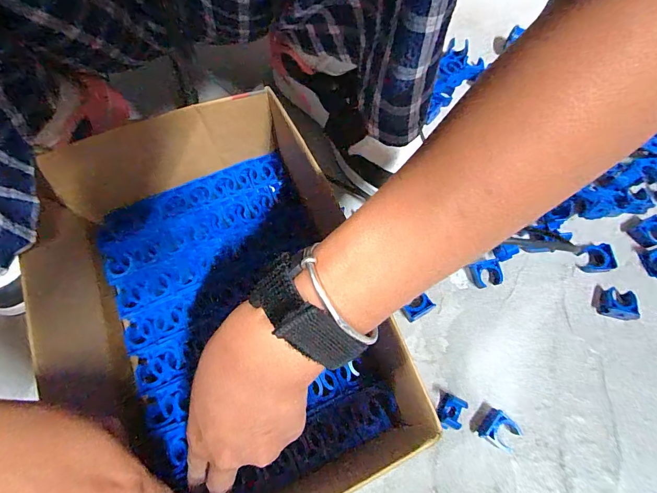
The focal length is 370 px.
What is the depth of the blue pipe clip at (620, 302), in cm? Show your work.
Edge pixels: (595, 306), (640, 316)
Actual span ≈ 4.4 cm
Span in the image = √((640 - 595)² + (316 - 306)²) = 46 px
Distance = focal length · actual span / span in the image = 370 · 4.4 / 46 = 35.4 cm
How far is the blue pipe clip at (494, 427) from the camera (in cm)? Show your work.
Edge pixels: (486, 413), (520, 435)
Actual span ≈ 3.5 cm
Span in the image = √((520 - 486)² + (435 - 413)²) = 40 px
Distance = focal length · actual span / span in the image = 370 · 3.5 / 40 = 32.4 cm
